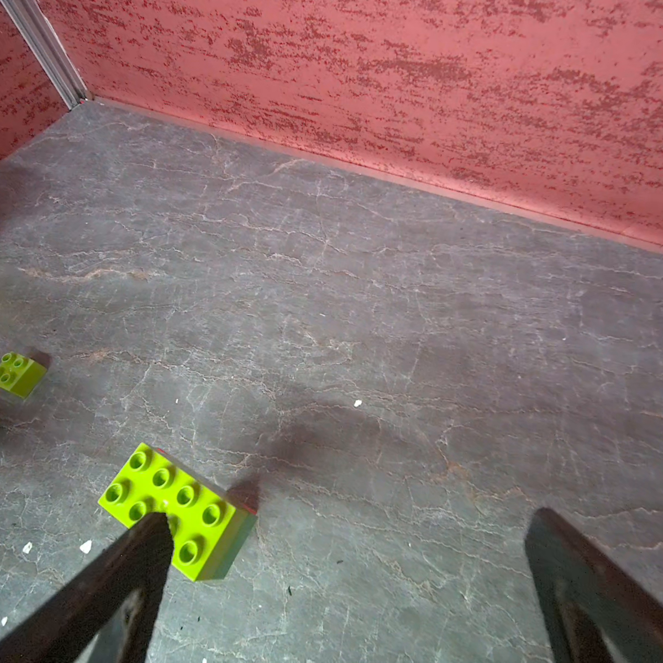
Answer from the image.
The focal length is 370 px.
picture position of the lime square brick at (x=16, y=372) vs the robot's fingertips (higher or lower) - Higher.
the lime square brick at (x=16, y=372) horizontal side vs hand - Left.
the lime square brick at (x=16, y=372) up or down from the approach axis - Down.
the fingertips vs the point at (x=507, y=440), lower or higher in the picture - Lower.
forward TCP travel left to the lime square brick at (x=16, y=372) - 0.235 m.
